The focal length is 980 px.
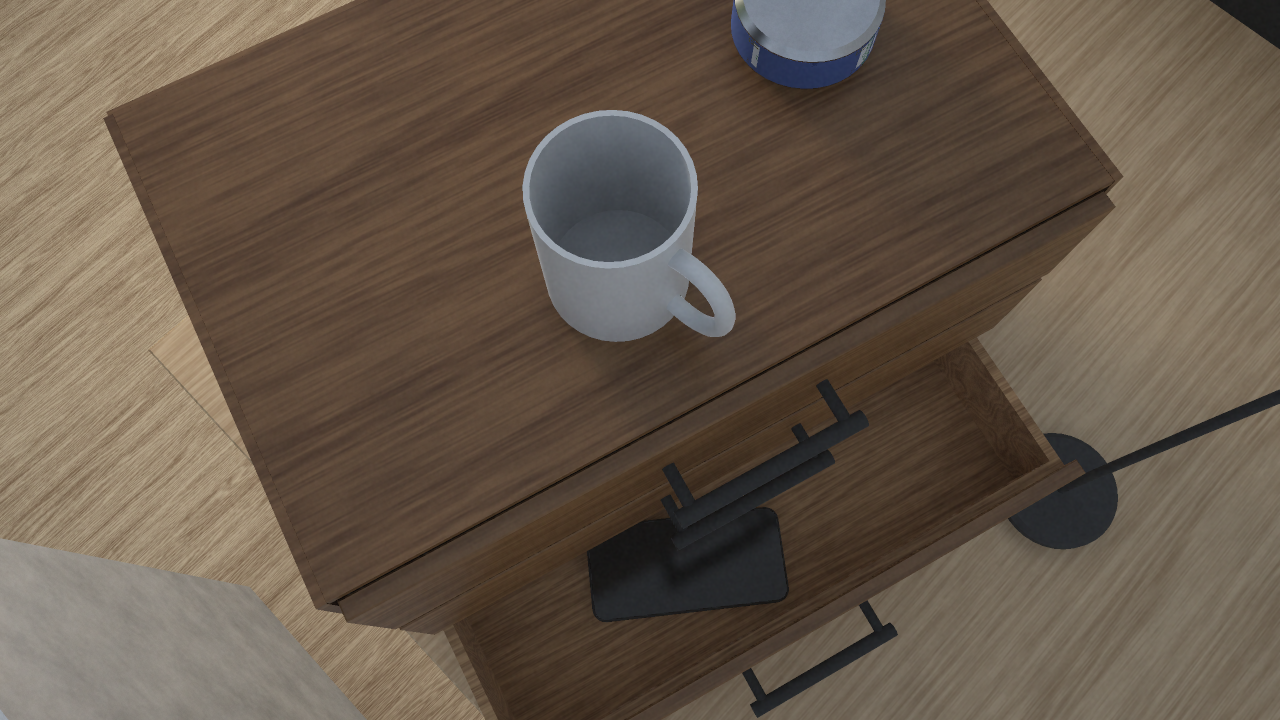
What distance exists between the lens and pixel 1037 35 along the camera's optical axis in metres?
1.10

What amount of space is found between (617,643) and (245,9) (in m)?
1.79

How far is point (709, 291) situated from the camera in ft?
1.46

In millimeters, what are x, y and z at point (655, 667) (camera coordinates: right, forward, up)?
(12, 791, -247)

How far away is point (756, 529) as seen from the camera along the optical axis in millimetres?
815

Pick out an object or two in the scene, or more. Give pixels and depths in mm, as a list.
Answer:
- mug (616, 215): 545 mm

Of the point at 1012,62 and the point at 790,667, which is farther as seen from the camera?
the point at 790,667

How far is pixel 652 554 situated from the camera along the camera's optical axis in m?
0.81

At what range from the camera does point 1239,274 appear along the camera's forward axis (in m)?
1.01

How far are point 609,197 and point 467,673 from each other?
0.38 metres

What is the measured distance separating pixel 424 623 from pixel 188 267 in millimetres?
259

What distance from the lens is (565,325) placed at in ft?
1.74

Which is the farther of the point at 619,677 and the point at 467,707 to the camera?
the point at 467,707

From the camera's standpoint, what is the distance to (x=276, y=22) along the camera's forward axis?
6.741 ft

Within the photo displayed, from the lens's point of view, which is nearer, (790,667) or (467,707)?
(790,667)

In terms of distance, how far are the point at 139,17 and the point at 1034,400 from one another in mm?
1956

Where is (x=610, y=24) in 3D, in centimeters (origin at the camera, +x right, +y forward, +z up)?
(-1.8, 58.7, 20.0)

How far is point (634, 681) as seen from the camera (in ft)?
2.59
